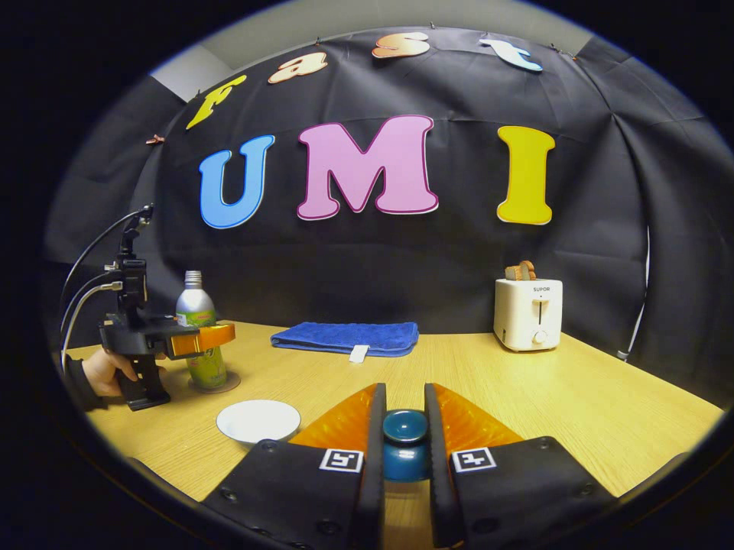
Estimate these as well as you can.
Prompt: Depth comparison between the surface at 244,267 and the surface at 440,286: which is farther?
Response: The surface at 244,267 is deeper.

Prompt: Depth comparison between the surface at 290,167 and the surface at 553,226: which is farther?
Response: The surface at 290,167 is deeper.

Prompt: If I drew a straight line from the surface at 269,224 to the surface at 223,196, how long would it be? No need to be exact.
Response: Estimated: 0.23 m.

